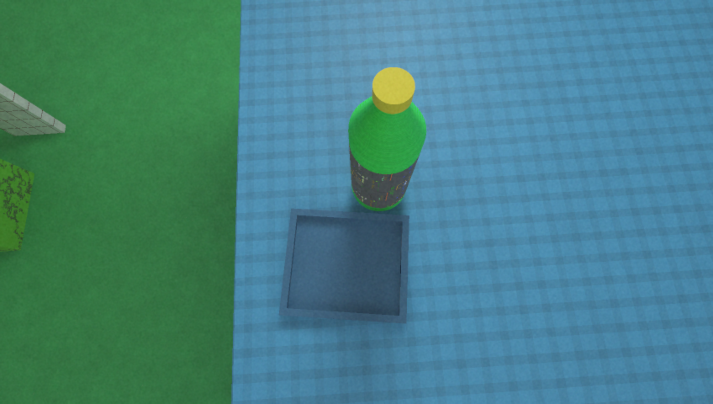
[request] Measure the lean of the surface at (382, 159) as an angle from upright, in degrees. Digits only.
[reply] 26
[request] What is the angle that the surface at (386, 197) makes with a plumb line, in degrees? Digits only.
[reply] 0
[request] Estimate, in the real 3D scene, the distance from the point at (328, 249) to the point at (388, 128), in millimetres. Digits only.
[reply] 202
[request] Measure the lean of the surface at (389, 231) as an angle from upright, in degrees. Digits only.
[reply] 90
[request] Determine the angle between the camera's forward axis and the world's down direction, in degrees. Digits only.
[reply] 16
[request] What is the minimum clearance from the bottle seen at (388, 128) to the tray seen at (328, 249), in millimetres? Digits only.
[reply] 6
